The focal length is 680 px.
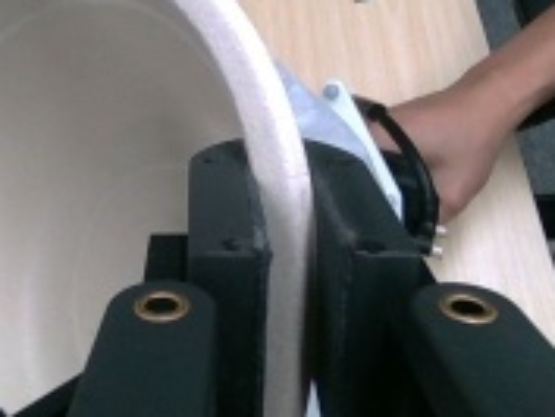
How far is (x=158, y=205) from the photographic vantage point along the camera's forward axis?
0.18 m

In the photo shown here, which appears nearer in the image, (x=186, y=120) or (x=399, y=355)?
(x=399, y=355)

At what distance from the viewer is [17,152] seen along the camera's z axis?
7.34 inches

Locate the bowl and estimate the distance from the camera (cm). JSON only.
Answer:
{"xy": [32, 230], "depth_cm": 19.2}

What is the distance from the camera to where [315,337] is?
9.0 centimetres

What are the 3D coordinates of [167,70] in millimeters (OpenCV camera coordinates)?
(-28, -35, 171)

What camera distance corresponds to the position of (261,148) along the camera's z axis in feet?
0.31

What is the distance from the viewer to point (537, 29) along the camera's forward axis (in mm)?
427

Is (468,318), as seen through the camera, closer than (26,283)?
Yes

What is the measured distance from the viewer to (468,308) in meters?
0.08

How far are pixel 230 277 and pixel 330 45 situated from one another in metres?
0.48

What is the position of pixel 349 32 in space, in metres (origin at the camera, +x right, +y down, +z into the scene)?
(0.056, -0.140, 0.540)

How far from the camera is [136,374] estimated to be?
6.2cm

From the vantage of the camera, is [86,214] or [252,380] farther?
[86,214]

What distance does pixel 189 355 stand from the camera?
6.5 centimetres

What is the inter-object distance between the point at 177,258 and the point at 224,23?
0.126 feet

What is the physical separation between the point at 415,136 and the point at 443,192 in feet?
0.12

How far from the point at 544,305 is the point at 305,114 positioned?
0.28 metres
